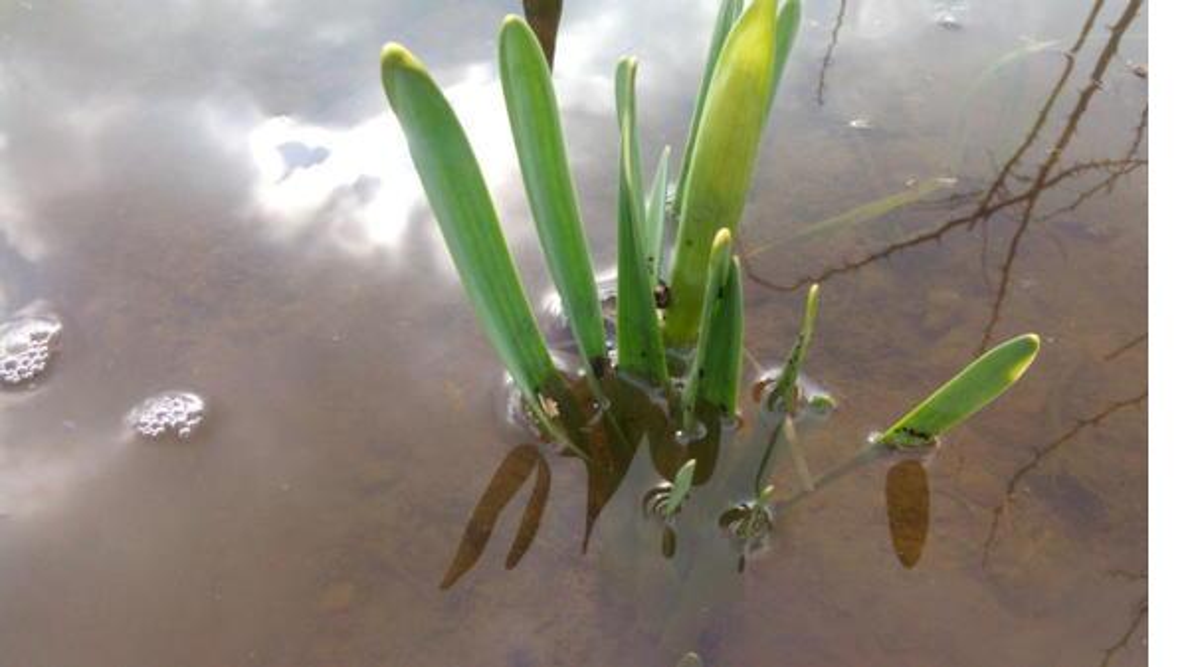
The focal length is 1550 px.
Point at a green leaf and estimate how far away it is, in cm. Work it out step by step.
Position in the image: (551, 183)
Endpoints: (511, 16), (594, 365)
Span in the image = √((594 - 511)² + (365 - 16)²) = 359 px
True span ≈ 11.5 cm
Distance from the camera = focal length × true span / span in the image = 1550 × 11.5 / 359 = 49.7 cm
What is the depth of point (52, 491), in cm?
56.7
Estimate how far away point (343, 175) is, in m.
0.68
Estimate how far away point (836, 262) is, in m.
0.66
